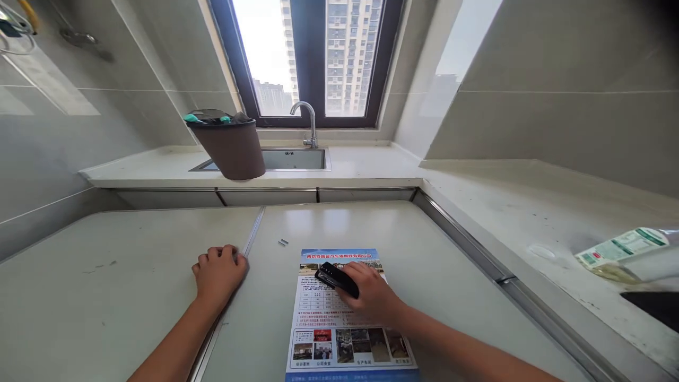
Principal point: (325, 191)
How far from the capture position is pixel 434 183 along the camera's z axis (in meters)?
0.604

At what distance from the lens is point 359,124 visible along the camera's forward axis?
41.74 inches

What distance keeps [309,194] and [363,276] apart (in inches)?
18.26

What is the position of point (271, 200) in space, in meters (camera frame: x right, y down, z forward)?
(-0.235, 0.052, 0.717)

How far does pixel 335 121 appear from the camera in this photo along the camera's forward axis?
107.5 cm

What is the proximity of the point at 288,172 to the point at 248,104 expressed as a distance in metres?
0.734

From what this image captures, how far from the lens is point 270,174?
0.669m

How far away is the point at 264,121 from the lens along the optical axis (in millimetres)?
1033

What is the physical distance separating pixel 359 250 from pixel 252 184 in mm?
499

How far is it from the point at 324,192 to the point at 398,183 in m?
0.312

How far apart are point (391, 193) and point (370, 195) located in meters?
0.098

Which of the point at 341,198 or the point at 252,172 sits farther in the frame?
the point at 341,198

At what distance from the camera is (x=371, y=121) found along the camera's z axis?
1.046 m

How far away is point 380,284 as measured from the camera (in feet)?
1.073

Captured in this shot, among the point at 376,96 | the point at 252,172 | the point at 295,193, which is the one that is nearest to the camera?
the point at 252,172

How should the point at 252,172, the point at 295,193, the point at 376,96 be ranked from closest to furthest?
the point at 252,172
the point at 295,193
the point at 376,96

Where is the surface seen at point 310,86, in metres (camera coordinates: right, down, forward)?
(-0.091, -0.798, 0.938)

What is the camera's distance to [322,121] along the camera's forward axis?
3.441 ft

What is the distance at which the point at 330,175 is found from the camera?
0.695m

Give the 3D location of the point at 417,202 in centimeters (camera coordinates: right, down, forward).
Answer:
(39.9, 6.3, 71.4)

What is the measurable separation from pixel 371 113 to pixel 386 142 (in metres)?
0.252
